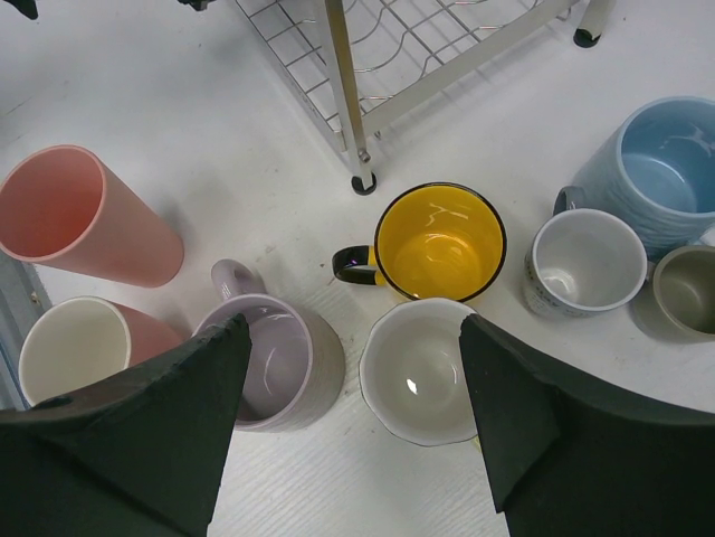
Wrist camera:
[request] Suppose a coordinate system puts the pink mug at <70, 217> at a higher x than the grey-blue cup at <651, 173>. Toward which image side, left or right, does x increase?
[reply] left
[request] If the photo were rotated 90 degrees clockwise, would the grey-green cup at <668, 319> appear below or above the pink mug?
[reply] below
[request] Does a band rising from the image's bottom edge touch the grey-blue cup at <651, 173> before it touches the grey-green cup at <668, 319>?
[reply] no
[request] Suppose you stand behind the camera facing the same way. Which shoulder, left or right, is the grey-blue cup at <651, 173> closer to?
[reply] right
